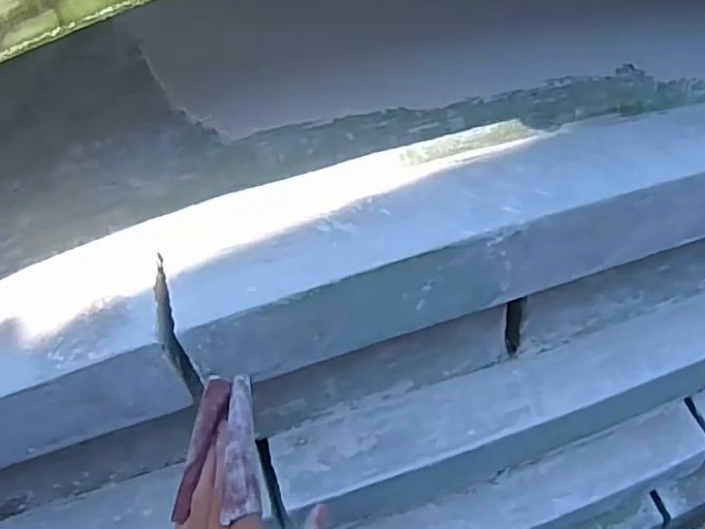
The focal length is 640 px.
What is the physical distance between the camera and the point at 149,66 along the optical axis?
1.173 feet

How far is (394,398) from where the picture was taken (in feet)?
2.122

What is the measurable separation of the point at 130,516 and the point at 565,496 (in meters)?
0.574

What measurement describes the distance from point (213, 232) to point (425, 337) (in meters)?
0.240

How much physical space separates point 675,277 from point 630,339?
0.089 metres

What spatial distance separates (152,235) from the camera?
467mm

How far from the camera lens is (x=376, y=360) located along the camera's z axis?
23.75 inches

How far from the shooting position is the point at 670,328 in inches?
25.36

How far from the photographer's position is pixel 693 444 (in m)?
0.819

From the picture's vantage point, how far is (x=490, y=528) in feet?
2.587

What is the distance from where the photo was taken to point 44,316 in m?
0.417

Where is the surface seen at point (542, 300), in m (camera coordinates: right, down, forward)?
(0.184, 0.033, 0.598)

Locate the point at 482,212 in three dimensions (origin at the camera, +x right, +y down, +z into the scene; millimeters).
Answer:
(86, -35, 416)

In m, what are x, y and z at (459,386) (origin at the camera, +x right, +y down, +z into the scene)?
(0.112, 0.126, 0.646)

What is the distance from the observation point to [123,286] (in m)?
0.426
